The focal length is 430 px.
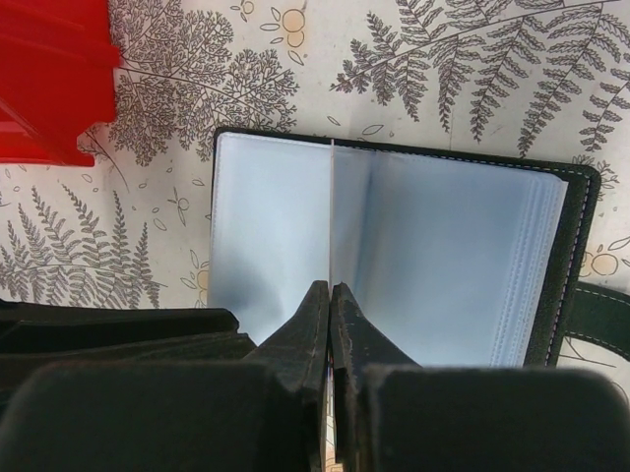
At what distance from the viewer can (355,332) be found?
96mm

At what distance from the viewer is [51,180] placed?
268 millimetres

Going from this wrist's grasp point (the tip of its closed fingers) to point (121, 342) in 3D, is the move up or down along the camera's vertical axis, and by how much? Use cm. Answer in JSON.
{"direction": "down", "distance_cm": 1.8}

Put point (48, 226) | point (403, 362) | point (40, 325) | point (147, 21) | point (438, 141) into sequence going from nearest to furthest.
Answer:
1. point (403, 362)
2. point (40, 325)
3. point (438, 141)
4. point (147, 21)
5. point (48, 226)

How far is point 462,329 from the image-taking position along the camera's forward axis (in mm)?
167

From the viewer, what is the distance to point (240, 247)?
0.196 m

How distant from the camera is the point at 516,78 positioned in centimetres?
15.2

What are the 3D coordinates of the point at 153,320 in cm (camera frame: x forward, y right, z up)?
(15.9, -5.9, -3.1)

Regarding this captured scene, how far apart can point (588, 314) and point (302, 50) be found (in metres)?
0.156

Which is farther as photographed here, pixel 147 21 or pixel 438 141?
pixel 147 21

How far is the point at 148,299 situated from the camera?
246 millimetres

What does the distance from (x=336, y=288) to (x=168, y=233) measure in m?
0.130

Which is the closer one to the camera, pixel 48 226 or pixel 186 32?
pixel 186 32

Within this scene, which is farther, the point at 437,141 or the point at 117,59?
the point at 117,59

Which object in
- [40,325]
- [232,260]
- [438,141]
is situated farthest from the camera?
[232,260]

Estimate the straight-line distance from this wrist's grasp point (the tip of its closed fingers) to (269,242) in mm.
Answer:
50

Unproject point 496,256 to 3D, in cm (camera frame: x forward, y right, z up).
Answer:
(15.9, 6.9, -0.8)

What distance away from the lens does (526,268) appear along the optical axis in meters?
0.155

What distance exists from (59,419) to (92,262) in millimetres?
258

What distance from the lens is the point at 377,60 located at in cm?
17.3

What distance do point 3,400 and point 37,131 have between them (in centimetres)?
13.0

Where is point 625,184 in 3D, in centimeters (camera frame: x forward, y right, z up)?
(14.2, 10.8, 1.8)

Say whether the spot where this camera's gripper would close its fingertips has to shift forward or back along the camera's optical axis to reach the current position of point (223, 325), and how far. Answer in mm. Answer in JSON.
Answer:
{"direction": "forward", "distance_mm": 27}

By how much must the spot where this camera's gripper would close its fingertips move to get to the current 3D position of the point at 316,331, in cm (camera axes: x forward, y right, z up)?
(-5.1, -0.6, -0.2)

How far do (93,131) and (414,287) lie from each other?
20.0 centimetres

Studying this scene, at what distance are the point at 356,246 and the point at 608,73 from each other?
0.358 ft

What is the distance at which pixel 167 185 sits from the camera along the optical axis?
0.751 ft
